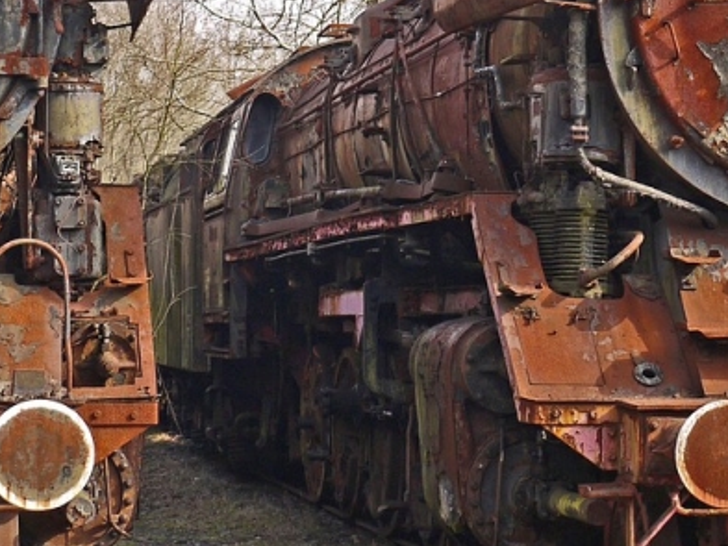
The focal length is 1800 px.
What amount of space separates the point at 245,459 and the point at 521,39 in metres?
7.15

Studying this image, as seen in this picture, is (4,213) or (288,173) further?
(288,173)

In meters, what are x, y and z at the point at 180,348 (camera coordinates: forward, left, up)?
(15.37, 1.57, -0.65)

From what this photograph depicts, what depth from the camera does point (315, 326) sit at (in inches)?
464

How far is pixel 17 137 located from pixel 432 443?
7.94ft

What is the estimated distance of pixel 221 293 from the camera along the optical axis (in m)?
13.6

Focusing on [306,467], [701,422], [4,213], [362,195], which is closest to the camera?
[701,422]

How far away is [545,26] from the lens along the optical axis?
25.6ft

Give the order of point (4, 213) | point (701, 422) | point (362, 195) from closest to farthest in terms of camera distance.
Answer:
point (701, 422) → point (4, 213) → point (362, 195)

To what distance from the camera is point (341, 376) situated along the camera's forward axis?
446 inches

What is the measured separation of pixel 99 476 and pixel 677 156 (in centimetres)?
273

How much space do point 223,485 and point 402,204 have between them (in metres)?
5.11

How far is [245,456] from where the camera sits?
14500 millimetres

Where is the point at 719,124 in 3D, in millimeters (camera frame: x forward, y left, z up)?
(7577, -1478, 619)

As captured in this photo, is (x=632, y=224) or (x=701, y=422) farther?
(x=632, y=224)

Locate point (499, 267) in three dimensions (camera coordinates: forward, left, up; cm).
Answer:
(754, -56, 2)

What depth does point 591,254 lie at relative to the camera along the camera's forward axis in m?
7.69

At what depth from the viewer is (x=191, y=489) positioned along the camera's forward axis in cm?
1385

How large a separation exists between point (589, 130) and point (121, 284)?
2.07 m

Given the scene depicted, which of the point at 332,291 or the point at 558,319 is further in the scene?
the point at 332,291

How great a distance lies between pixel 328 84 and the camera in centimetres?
1168

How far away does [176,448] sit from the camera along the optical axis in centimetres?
1733

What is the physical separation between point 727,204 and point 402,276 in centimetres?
250
